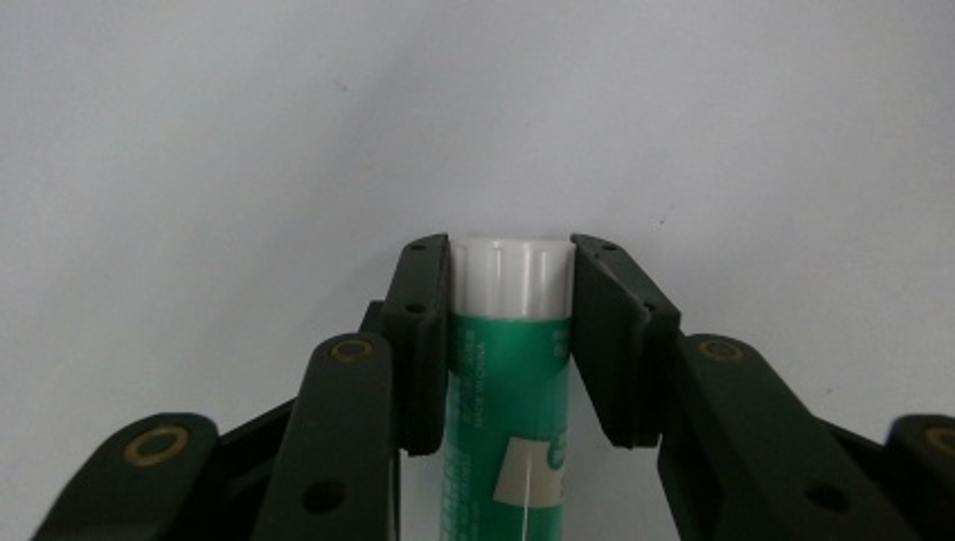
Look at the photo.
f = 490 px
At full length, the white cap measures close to 2.1 centimetres.
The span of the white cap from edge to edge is 1.3 centimetres.
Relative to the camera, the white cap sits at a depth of 8.2 centimetres.
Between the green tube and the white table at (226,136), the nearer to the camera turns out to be the green tube.
